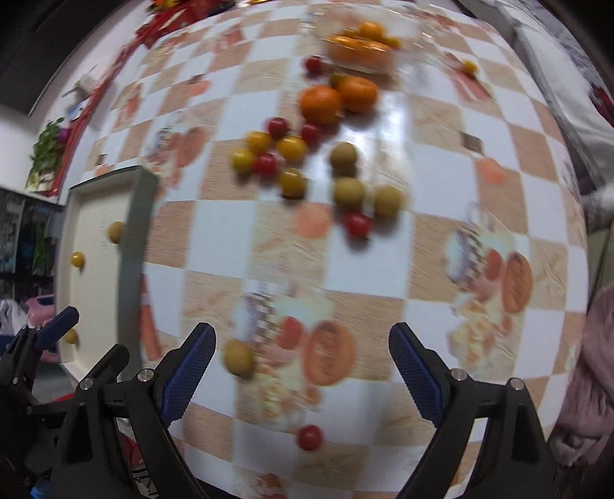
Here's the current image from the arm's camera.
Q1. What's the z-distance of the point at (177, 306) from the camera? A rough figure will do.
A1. 20 centimetres.

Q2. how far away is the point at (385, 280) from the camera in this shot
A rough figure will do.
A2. 17 centimetres.

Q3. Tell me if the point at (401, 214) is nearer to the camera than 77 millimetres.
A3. Nope.

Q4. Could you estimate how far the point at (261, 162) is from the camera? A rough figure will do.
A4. 18 centimetres.

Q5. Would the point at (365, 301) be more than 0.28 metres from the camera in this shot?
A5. Nope.

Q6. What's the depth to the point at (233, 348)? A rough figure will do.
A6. 16 centimetres.

